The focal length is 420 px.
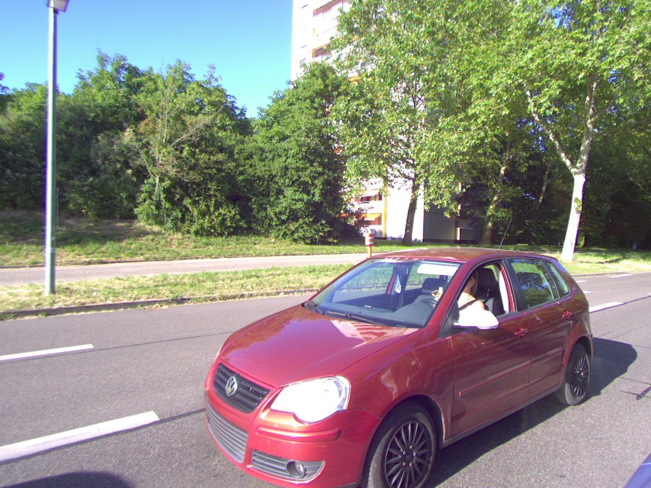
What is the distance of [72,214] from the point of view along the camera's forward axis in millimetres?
18705

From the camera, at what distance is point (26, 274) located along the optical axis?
1213 cm

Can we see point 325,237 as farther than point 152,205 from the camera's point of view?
Yes

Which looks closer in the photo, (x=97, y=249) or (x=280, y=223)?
(x=97, y=249)

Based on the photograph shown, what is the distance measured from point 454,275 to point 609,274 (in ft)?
65.7

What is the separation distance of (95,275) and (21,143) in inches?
470

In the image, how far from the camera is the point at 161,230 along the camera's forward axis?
19.0 meters

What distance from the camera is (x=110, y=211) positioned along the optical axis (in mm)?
19354

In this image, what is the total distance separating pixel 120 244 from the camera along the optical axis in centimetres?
1676

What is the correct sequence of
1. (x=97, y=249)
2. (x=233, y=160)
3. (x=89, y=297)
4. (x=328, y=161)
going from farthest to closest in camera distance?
(x=328, y=161)
(x=233, y=160)
(x=97, y=249)
(x=89, y=297)

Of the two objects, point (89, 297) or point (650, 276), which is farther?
point (650, 276)

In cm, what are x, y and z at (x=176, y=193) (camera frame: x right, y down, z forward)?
(-703, -227, 1981)

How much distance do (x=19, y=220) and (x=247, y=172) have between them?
9936 mm

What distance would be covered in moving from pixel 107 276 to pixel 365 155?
13.9 metres

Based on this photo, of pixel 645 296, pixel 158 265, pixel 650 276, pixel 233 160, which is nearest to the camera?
pixel 645 296

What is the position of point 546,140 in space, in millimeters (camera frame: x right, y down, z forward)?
(14590, -6589, 27234)

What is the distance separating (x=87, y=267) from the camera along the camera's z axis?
44.9 ft

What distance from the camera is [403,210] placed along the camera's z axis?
153ft

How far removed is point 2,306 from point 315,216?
16558 mm

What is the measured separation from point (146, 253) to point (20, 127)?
412 inches

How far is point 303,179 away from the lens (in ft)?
74.5

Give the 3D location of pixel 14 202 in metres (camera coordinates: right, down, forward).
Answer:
(-13.43, -1.73, 18.28)

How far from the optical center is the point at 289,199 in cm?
2148
